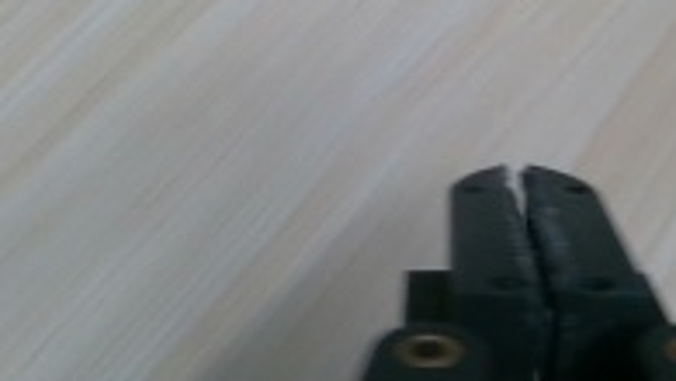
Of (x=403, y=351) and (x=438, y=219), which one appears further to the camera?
(x=438, y=219)

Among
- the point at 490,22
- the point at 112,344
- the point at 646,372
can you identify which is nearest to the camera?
the point at 646,372

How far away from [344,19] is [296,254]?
0.180ft

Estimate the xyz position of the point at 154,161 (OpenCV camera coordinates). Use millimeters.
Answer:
(-36, -6, 158)

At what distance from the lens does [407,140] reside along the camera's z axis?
158 mm

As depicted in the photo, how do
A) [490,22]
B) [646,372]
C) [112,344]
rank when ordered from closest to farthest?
[646,372] → [112,344] → [490,22]

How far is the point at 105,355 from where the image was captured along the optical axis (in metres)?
0.145

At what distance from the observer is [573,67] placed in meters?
0.164

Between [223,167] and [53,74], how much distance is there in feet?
0.134

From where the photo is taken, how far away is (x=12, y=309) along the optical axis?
148mm

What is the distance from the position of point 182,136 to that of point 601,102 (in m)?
0.090

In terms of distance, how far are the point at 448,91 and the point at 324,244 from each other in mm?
43

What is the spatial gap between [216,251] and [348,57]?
50mm

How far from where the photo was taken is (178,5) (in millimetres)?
171

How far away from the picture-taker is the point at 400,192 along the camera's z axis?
6.07 inches

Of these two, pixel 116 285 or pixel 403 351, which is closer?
pixel 403 351

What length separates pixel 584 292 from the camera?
7.1cm

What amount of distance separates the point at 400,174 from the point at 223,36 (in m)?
0.049

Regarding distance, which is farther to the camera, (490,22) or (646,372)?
(490,22)

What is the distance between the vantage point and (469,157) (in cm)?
15.7

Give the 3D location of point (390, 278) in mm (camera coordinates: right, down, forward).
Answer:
(11, 17, 148)

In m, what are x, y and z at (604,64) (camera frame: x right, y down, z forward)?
(0.061, -0.029, 0.164)

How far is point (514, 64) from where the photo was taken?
0.164 meters
